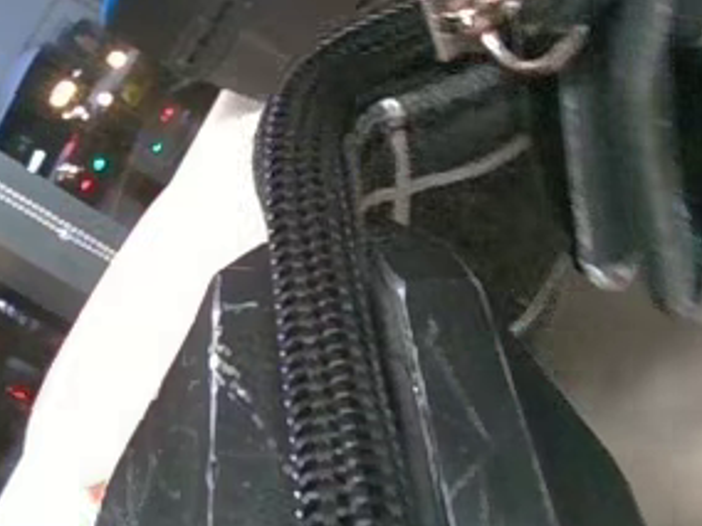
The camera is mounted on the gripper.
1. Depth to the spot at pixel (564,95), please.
Roughly 9.4 cm.
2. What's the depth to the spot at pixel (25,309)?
Roughly 94.7 cm.
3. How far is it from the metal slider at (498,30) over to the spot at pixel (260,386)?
Roughly 4.6 cm.
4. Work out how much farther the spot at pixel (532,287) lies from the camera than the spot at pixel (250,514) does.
Roughly 6.0 cm.
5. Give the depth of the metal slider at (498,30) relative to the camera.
Roughly 9.6 cm.
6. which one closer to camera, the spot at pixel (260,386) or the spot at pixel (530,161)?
The spot at pixel (260,386).
